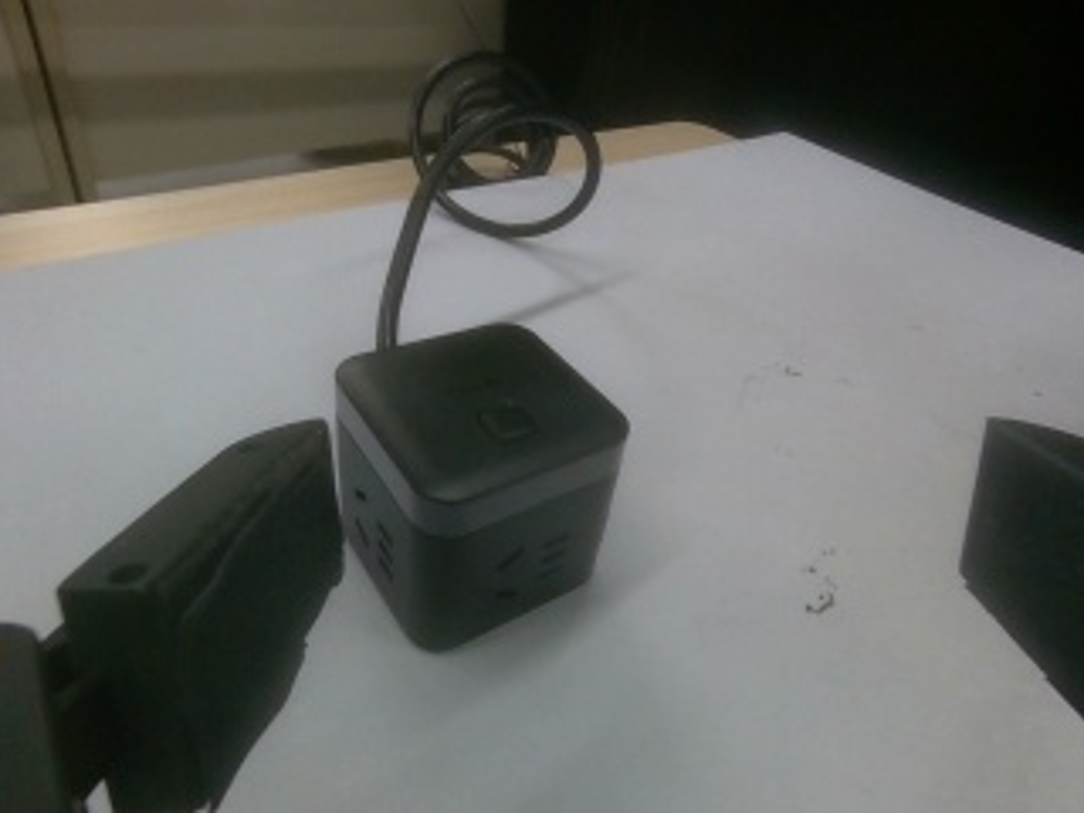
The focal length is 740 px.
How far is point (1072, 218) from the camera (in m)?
0.608
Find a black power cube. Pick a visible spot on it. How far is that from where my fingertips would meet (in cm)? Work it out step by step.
Where the fingertips would meet: pixel (642, 449), depth: about 11.2 cm
Black power cube: pixel (482, 435), depth: about 17.4 cm
Forward = object depth - fingertip depth = 17.4 - 11.2 = 6.2 cm
Right of the fingertips: about -3.2 cm
Down from the fingertips: about 0.0 cm
Straight-line distance = sqrt(forward^2 + right^2 + down^2) = sqrt(6.2^2 + (-3.2)^2 + 0.0^2) = 7.0 cm
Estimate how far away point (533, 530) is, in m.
0.181
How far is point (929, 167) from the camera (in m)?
0.710
